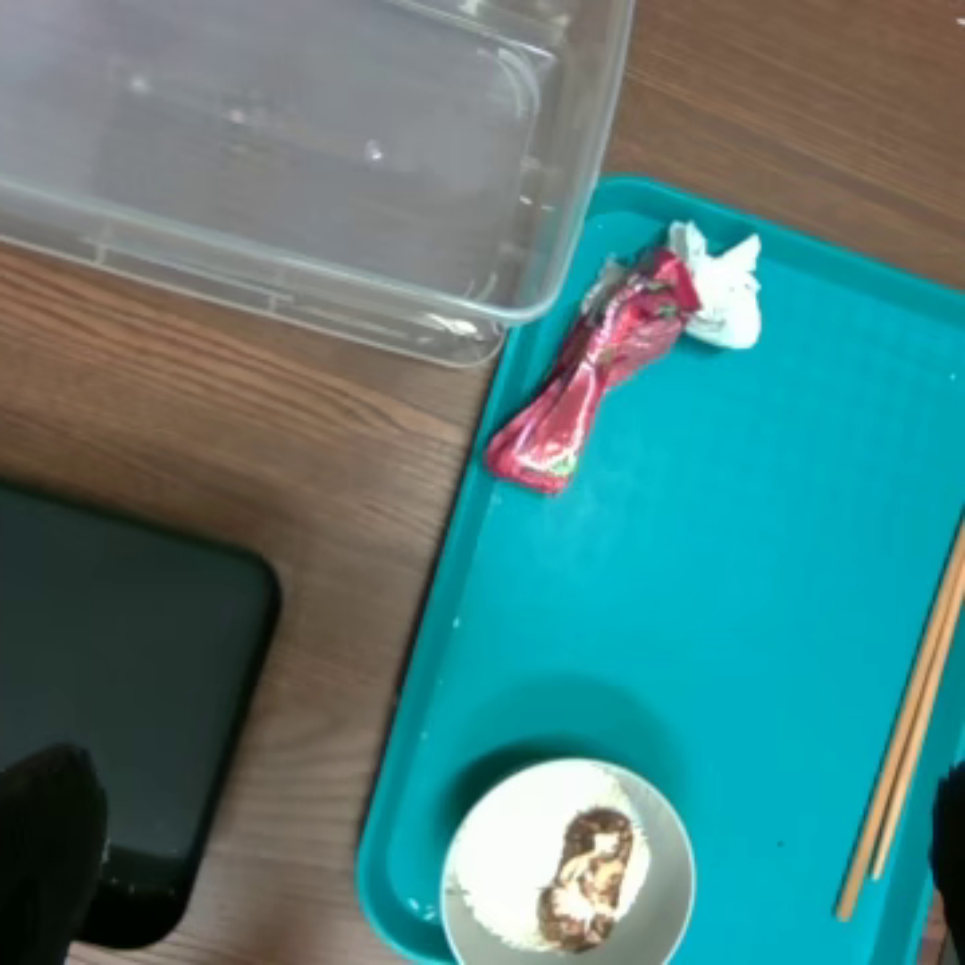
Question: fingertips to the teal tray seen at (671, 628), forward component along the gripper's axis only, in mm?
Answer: 313mm.

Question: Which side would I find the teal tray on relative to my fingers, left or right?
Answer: Right.

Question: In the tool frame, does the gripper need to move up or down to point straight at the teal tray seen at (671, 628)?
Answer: Down.

